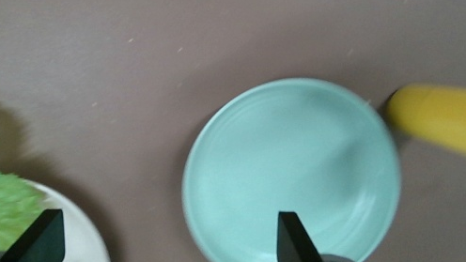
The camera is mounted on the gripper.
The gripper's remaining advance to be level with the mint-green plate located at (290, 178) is 18.2 centimetres.
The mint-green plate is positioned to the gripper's right.
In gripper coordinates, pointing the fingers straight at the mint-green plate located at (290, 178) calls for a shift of 10.2 centimetres to the right and 5.1 centimetres down.
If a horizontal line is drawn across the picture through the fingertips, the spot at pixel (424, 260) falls below it.
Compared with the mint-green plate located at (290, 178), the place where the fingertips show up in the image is lower.
